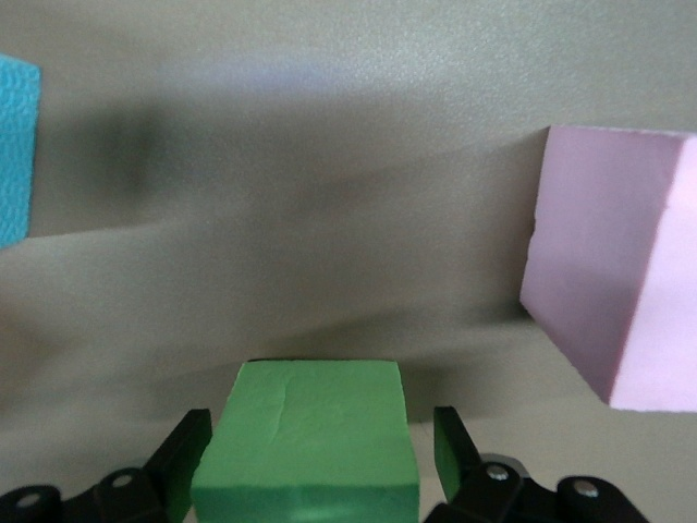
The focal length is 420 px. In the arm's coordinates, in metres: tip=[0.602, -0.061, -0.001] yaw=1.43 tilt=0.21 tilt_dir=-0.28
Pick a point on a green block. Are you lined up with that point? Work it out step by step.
Green block: pixel (305, 425)
Where the gripper would land: (324, 408)
Error right in the image: about -0.002 m
Error up in the image: about 0.022 m (as if seen from straight overhead; perspective puts the point's pixel below the landing spot)
Image right, in the arm's axes = (cos(yaw), sin(yaw)) = (cos(1.43), sin(1.43)) = (0.140, 0.990)
Image up, in the arm's axes = (-sin(yaw), cos(yaw)) = (-0.990, 0.140)
Move = error right * image right + error up * image up = -0.002 * (0.140, 0.990) + 0.022 * (-0.990, 0.140) = (-0.022, 0.001) m
New position = tip + move = (0.602, -0.061) + (-0.022, 0.001) = (0.580, -0.060) m
Distance to move = sqrt((-0.022)^2 + 0.001^2) = 0.022 m
Lined up (within 0.02 m)? 0.022 >= 0.02, so no
